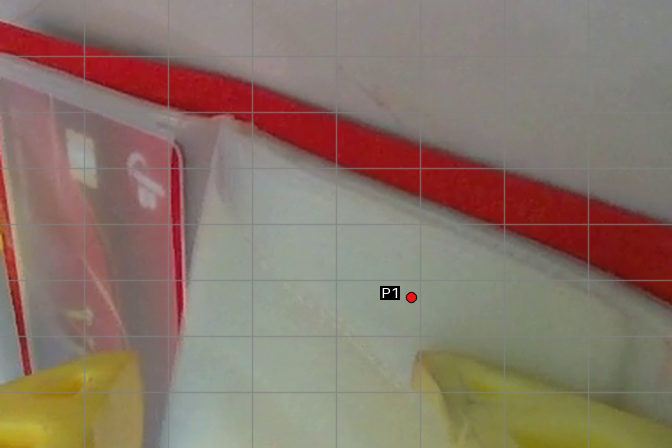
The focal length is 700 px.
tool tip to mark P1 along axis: 0.2 inches
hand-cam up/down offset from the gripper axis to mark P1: 0.4 inches up
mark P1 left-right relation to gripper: right
